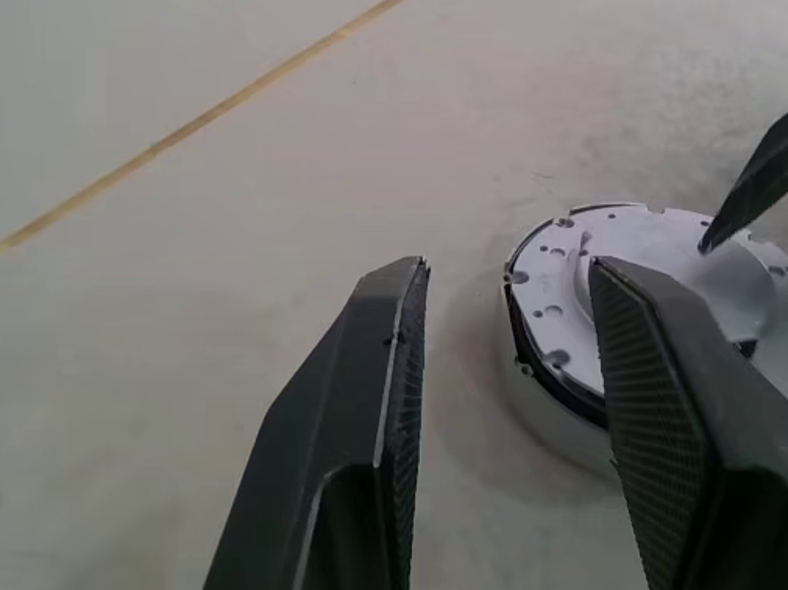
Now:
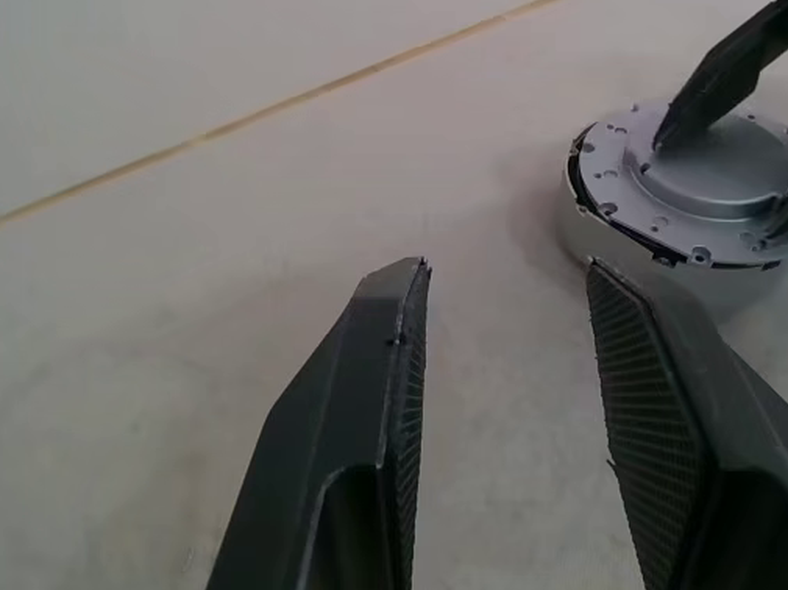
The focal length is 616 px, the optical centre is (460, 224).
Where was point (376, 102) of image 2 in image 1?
[219, 154]
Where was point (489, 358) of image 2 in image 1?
hidden
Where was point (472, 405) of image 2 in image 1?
hidden
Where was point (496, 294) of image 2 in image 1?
hidden
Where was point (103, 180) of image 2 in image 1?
out of view
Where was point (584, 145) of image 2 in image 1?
moved
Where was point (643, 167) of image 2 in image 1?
moved
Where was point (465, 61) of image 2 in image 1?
[309, 90]
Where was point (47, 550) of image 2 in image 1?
out of view
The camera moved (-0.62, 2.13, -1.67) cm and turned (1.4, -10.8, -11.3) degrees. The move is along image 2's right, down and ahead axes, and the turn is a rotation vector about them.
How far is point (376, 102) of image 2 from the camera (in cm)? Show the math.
Same point in image 1: (219, 154)
Lens distortion: small
With the camera's turn undone = (219, 154) rotated by (-1.4, 10.8, 11.3) degrees = (361, 140)
Shift in y = 140 - 102 = 38 px
Pixels from centre = 140 - 224 = -84 px
Depth = (focal length * move down - pixels from centre * move ahead) / shift = (616 * 2.13 - (-84) * (-1.67)) / 38 = (1312.08 - 140.28) / 38 = 1171.8 / 38 = 30.8 cm
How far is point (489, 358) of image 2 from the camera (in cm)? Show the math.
Same point in image 1: hidden, so can't triangulate
Depth by eye ≈ 20.5 cm
